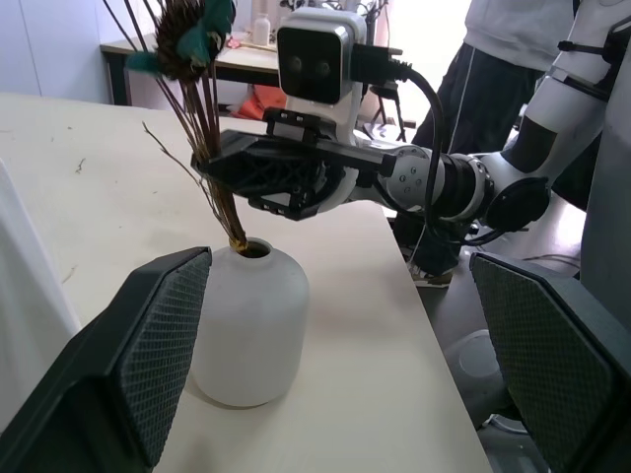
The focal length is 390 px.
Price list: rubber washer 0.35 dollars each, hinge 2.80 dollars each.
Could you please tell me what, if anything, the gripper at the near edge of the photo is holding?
The gripper at the near edge isn't holding anything; its jaws are open.
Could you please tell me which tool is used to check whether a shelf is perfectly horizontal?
A spirit level
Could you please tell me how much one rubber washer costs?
One rubber washer costs 0.35 dollars.
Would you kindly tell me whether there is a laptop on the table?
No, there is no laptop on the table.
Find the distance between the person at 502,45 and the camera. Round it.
From where the picture was taken, the person at 502,45 is about 0.98 meters away.
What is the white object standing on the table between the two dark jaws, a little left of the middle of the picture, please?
A white vase
